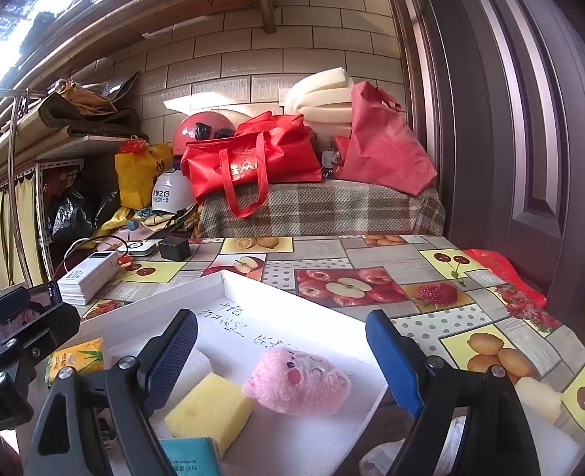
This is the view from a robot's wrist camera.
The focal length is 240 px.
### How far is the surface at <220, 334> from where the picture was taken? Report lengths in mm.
Looks like 248 mm.

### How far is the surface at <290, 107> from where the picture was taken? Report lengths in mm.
Looks like 706 mm.

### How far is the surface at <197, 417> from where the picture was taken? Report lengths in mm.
Looks like 117 mm.

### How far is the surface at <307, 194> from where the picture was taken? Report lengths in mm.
Looks like 670 mm.

